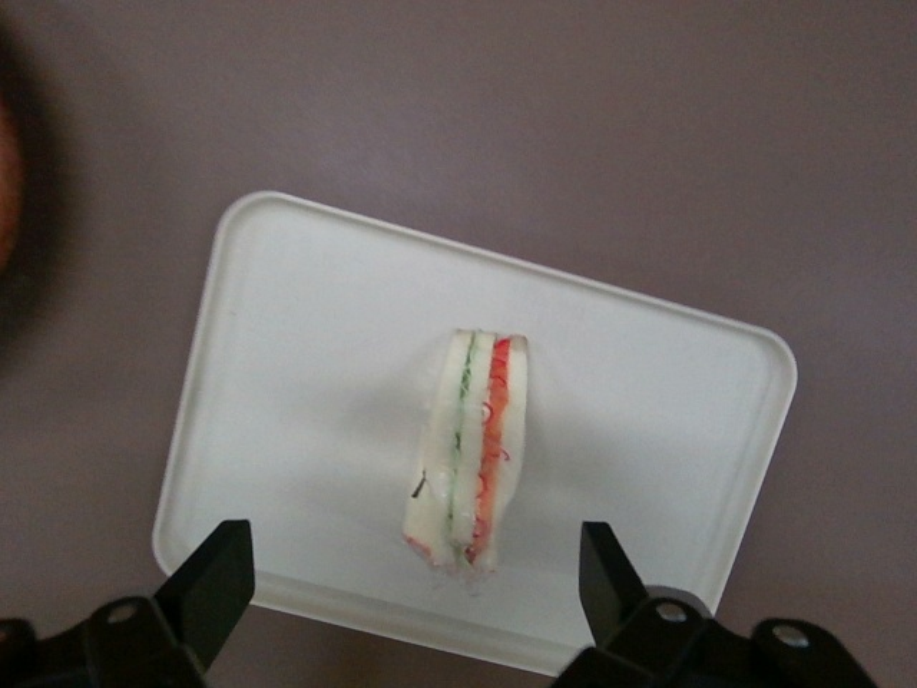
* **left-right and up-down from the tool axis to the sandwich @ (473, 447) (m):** 0.019 right and 0.030 down
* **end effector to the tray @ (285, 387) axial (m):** 0.198
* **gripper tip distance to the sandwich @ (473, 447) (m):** 0.161
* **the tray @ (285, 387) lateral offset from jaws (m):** 0.101 left
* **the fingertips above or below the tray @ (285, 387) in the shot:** below
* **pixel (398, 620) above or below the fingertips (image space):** below
